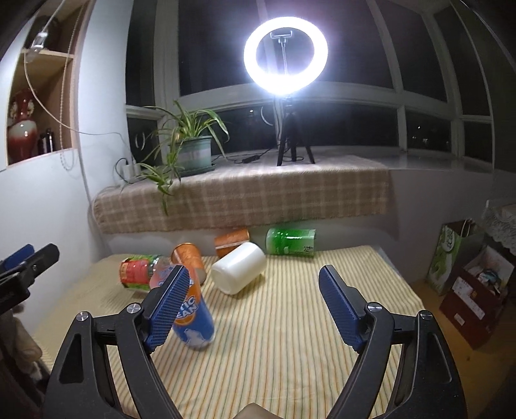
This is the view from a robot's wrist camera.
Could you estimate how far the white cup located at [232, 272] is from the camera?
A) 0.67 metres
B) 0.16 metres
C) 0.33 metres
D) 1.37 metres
C
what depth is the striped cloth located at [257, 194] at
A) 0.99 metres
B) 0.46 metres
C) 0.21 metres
B
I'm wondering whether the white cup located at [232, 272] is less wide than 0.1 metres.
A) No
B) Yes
B
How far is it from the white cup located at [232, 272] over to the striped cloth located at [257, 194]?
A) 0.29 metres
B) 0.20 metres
B
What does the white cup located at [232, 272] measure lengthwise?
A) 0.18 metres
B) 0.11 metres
B
